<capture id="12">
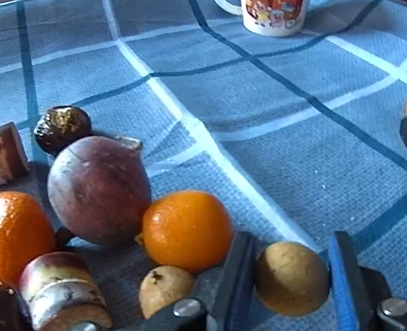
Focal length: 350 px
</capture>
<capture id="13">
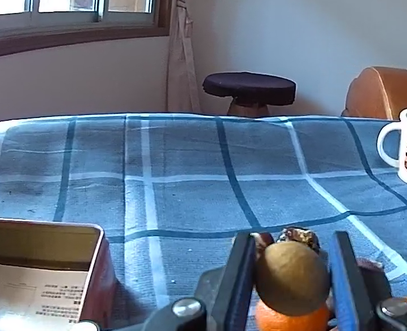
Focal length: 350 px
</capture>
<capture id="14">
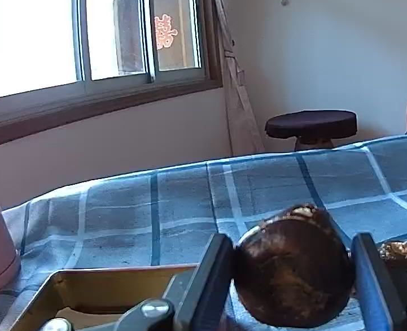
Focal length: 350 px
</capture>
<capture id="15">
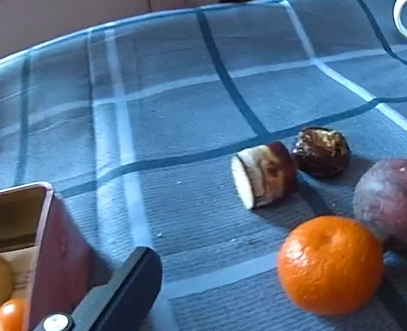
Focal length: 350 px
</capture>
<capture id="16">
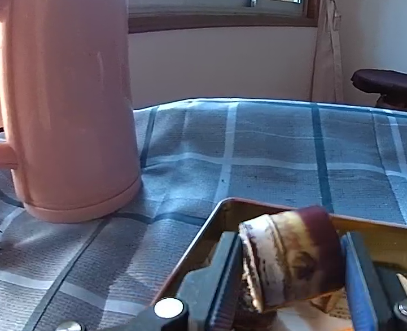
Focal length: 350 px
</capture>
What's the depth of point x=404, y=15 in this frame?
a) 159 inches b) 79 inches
b) 79 inches
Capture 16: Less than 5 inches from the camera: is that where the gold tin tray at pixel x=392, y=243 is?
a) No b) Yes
a) No
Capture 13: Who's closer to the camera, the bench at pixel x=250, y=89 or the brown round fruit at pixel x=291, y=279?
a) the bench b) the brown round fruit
b) the brown round fruit
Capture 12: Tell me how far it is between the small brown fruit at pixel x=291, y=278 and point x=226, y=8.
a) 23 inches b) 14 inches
b) 14 inches
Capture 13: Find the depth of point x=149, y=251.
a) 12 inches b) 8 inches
a) 12 inches
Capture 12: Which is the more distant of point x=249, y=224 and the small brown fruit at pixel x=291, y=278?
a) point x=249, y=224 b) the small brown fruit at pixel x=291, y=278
a) point x=249, y=224
